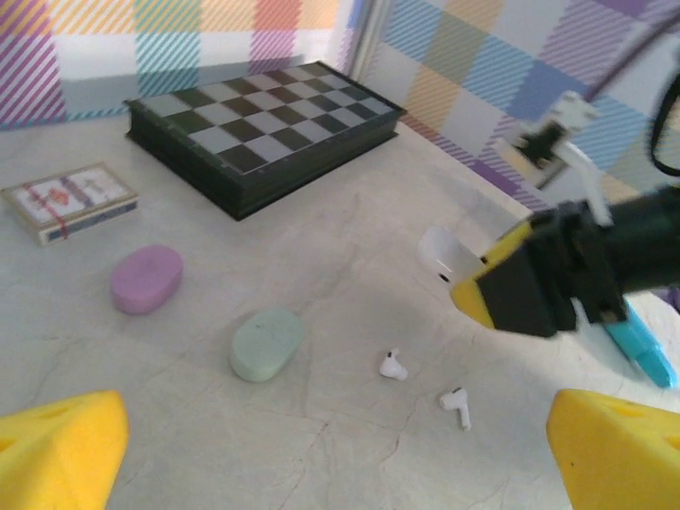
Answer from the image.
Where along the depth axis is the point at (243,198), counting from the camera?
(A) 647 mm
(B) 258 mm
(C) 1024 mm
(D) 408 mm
D
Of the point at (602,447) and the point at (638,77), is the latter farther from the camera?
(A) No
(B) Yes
B
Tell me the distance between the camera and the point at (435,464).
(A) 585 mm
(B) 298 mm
B
